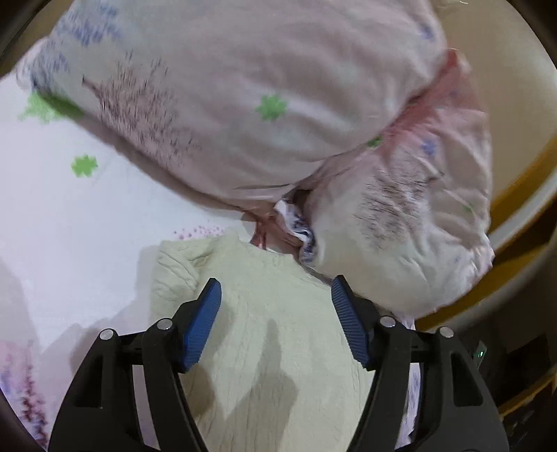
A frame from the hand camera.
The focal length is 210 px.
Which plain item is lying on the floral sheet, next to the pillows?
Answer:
The cream cloth or garment
pixel (280, 123) further than 30 centimeters from cam
(yes/no)
Answer:
no
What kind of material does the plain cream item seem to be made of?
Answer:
It seems to be made of soft fabric.
distance camera the cream knit at (278, 347)
Answer in cm. Answer in a sentence.
Answer:
From the look of it, the cream knit at (278, 347) is 17.5 centimeters from the camera.
distance pixel (309, 265) and pixel (277, 130)
Answer in cm. Answer in a sentence.
Answer:
Taking depth into account, pixel (309, 265) and pixel (277, 130) are 18.5 centimeters apart.
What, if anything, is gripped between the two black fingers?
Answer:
Nothing appears to be gripped, as the fingers are spread apart above the cream cloth.
